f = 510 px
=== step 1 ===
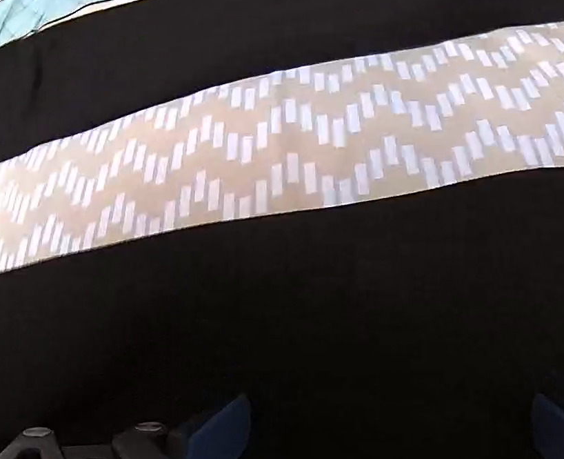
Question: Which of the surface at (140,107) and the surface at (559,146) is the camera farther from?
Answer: the surface at (140,107)

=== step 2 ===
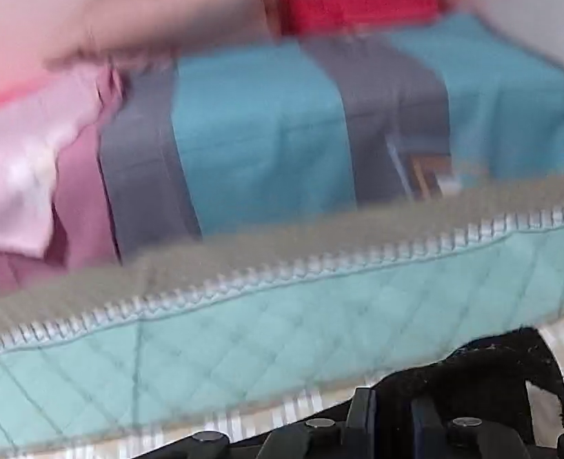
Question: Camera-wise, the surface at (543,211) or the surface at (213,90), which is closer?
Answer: the surface at (543,211)

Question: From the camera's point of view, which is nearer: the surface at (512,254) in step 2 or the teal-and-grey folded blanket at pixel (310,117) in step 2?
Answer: the surface at (512,254) in step 2

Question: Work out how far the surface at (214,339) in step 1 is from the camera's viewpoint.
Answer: 16.6cm

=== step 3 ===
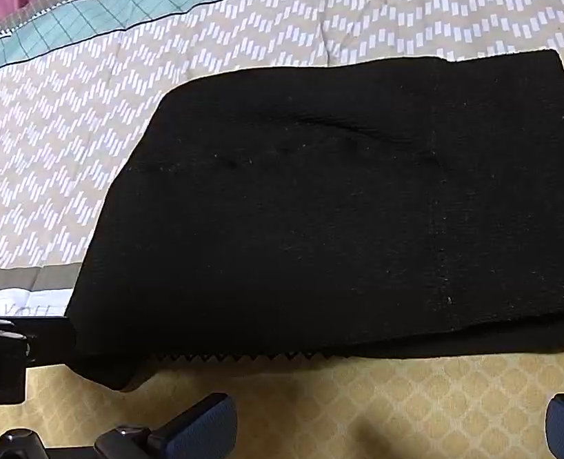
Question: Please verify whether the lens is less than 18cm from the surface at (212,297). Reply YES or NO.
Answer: NO

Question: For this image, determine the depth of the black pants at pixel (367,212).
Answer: 22.9cm

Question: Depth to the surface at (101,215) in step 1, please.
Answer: 22.6cm

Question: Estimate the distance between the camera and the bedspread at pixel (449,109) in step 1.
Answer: 21.1cm

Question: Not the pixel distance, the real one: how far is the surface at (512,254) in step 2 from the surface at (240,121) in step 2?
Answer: 54.4cm

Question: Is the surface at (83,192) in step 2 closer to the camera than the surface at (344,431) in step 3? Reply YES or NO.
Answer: NO

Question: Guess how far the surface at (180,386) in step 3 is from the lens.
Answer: 25.2cm

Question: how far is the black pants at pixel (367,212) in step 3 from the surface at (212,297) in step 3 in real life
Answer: 8.0cm

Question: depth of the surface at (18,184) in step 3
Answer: 43.8cm

